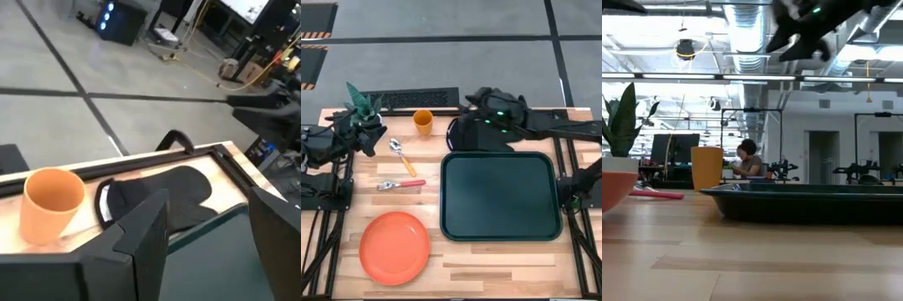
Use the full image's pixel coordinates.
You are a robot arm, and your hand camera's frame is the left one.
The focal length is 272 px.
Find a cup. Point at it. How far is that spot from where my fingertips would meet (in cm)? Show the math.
Where the fingertips would meet: pixel (209, 201), depth ≈ 11.0 cm
Cup: pixel (52, 203), depth ≈ 41.2 cm
Forward = object depth − fingertip depth = 41.2 − 11.0 = 30.2 cm
Right of the fingertips ≈ -21.2 cm
Down from the fingertips ≈ 5.7 cm
Distance = √(forward² + right² + down²) = √(30.2² + (-21.2)² + 5.7²) = 37.3 cm
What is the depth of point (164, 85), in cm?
335.4
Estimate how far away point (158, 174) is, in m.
0.65
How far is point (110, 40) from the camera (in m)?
3.45
